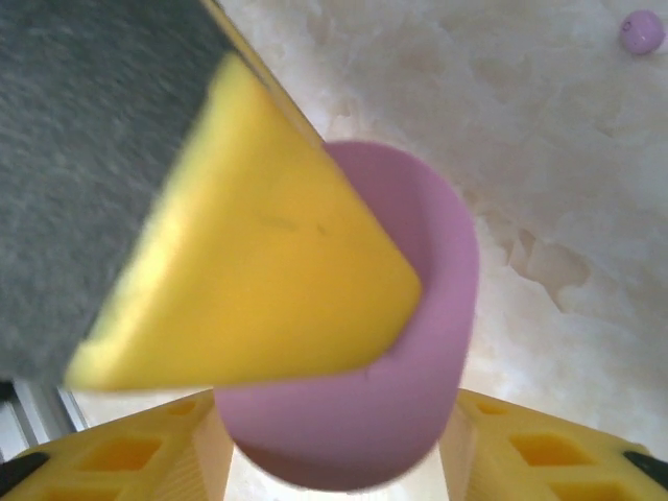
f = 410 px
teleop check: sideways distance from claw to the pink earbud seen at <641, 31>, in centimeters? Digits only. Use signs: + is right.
+15.4
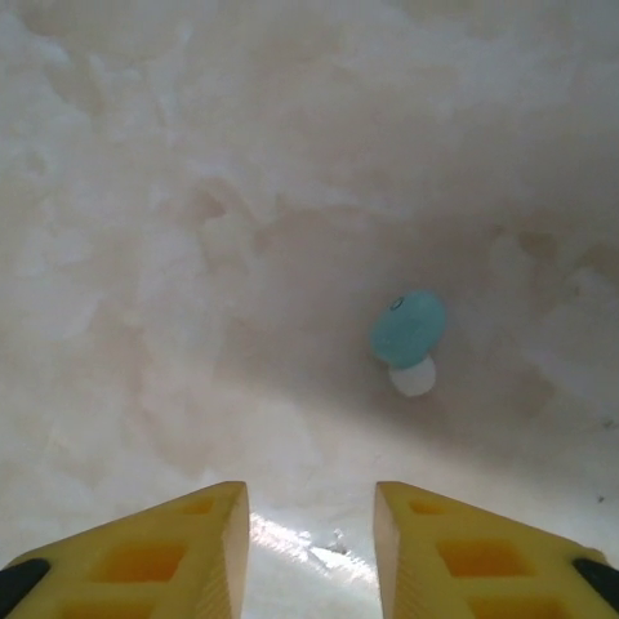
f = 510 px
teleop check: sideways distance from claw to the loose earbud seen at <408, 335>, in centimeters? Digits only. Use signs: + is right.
+2.5
